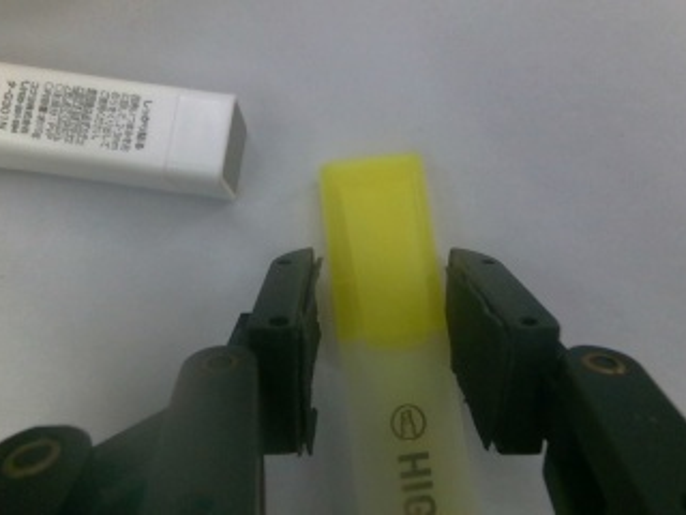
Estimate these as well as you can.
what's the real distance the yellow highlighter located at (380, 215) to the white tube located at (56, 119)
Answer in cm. 7.0 cm
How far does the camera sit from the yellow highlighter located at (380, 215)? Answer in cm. 10.8 cm
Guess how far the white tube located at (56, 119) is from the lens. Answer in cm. 9.2 cm
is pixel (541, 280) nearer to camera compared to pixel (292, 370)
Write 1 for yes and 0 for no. 0
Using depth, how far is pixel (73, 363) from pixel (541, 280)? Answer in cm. 11.2 cm
